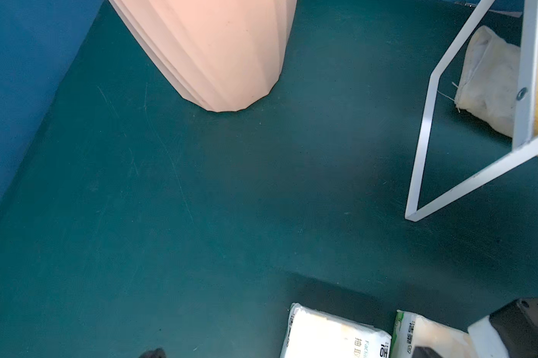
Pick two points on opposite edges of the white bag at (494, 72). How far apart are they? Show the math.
Physical size ~ 11.1 cm
Edges: (482, 120), (503, 39)
Apparent size = sqrt((503 - 482)**2 + (120 - 39)**2) = 84 px
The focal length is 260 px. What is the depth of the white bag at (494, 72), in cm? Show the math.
Depth = focal length * physical size / apparent size = 260 * 11.1 / 84 = 34.4 cm
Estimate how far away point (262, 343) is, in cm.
26.0
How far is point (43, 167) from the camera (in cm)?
29.7
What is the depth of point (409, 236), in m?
0.289
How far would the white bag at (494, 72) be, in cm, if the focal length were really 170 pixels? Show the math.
Depth = focal length * physical size / apparent size = 170 * 11.1 / 84 = 22.5 cm
